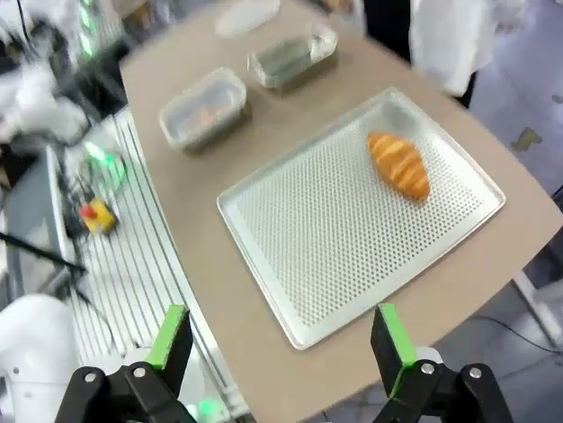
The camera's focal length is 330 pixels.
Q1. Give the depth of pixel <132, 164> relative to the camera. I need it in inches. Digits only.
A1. 36.7

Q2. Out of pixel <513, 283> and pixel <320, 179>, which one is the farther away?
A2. pixel <513, 283>

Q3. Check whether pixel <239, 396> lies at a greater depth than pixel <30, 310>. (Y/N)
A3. Y

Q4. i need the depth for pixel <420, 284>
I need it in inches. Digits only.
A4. 17.3

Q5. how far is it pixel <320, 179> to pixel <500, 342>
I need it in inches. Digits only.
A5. 44.6

